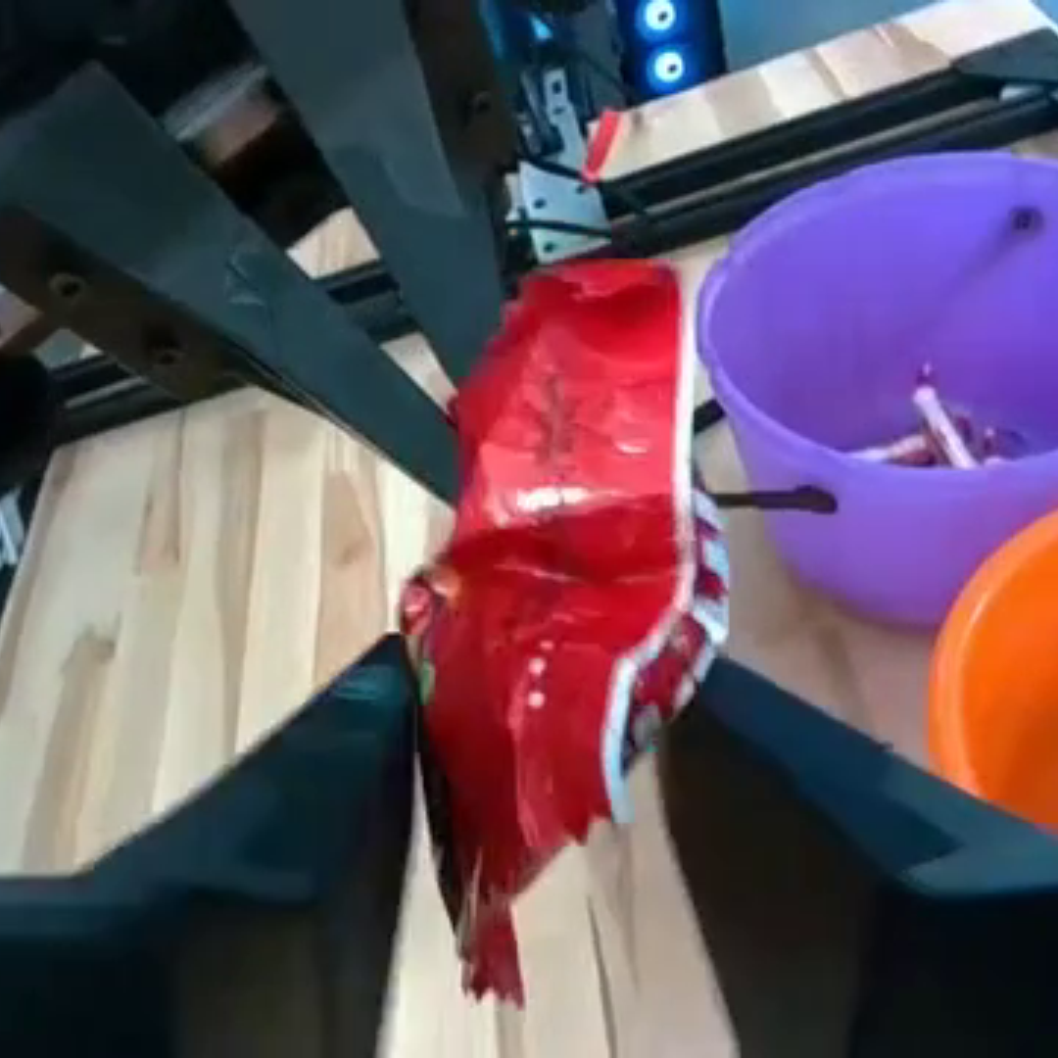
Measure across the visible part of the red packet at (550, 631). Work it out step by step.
Actual span ≈ 3.0 cm
Opposite edges: (417, 652), (728, 605)
Apparent span = √((728 − 417)² + (652 − 605)²) = 315 px
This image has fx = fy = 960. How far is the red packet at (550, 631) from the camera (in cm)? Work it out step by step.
Distance from the camera = focal length × actual span ÷ apparent span = 960 × 3.0 ÷ 315 = 9.1 cm
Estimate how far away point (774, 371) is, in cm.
44.9
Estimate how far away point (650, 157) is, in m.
0.696
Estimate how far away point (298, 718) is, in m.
0.082
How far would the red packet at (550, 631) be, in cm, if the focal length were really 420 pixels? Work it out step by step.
Distance from the camera = focal length × actual span ÷ apparent span = 420 × 3.0 ÷ 315 = 4.0 cm
